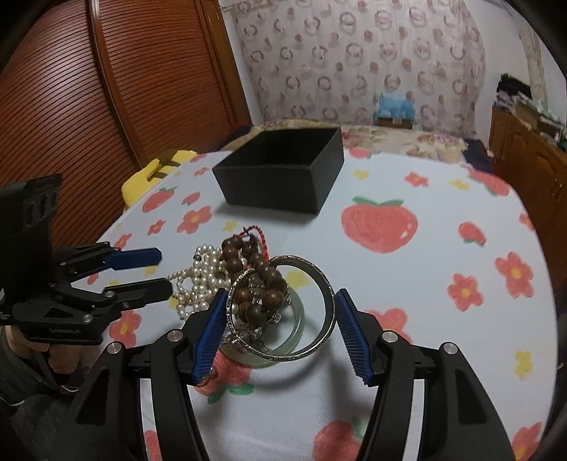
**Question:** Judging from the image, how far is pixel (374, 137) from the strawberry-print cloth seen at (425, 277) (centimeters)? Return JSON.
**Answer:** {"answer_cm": 114.1}

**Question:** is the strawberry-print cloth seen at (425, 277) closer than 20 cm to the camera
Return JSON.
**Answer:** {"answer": true}

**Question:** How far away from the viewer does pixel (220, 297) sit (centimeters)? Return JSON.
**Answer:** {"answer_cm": 10.9}

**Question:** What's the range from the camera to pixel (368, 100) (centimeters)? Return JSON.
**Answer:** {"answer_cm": 159.6}

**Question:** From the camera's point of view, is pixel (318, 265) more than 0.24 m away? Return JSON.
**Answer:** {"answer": false}

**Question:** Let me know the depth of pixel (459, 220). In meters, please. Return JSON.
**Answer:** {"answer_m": 0.175}

